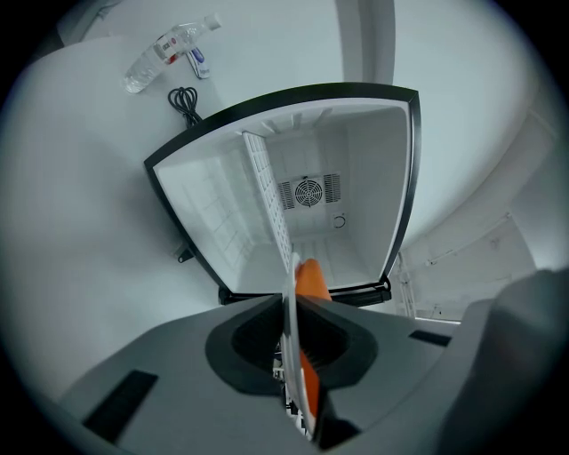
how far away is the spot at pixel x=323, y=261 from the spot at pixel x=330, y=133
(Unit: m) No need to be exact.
That's roughly 0.35 metres.
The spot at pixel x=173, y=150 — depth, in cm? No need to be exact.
15 centimetres, roughly.
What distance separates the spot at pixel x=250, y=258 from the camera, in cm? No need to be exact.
It's roughly 46 centimetres from the lens.
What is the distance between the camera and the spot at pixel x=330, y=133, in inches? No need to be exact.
About 11 inches.
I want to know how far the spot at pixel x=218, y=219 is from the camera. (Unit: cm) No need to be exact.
It's roughly 34 centimetres from the lens.
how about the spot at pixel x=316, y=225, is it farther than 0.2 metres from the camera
yep
